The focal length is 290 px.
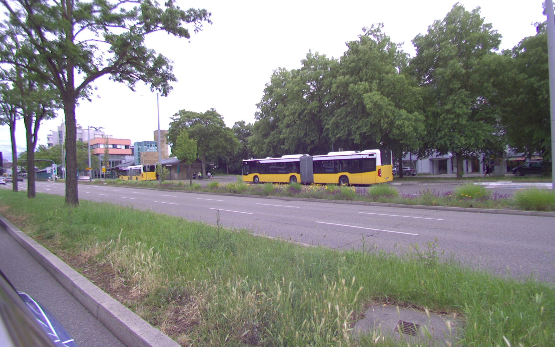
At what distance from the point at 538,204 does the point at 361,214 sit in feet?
20.4

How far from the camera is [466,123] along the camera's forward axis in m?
24.5

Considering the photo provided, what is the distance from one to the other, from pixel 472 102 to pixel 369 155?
38.9 ft

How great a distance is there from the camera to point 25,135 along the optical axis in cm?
1714

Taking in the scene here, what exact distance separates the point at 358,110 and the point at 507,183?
1281 cm

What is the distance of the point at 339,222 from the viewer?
907 cm

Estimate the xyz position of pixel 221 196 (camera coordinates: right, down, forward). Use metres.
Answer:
(-4.08, 1.84, 22.62)

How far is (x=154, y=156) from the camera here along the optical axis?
69.3 m

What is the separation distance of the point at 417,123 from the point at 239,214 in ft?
63.8

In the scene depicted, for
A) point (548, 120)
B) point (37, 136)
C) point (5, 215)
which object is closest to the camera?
point (5, 215)

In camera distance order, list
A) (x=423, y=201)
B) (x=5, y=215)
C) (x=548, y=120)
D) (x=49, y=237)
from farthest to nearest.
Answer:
(x=548, y=120) > (x=423, y=201) > (x=5, y=215) > (x=49, y=237)

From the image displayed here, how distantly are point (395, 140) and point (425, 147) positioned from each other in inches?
119

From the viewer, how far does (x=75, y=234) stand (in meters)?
6.16

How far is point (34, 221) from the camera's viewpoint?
858 centimetres

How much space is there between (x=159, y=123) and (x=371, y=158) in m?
24.7

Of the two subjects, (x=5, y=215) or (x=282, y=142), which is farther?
(x=282, y=142)

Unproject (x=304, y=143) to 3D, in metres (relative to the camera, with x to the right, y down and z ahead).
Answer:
(3.54, -3.20, 32.55)

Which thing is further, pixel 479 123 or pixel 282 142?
pixel 282 142

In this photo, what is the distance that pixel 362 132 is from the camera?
2598cm

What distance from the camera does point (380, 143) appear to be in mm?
28111

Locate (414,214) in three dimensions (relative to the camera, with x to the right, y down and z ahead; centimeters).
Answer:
(528, 152, 1078)

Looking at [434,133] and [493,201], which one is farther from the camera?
[434,133]

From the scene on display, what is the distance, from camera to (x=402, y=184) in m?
24.6
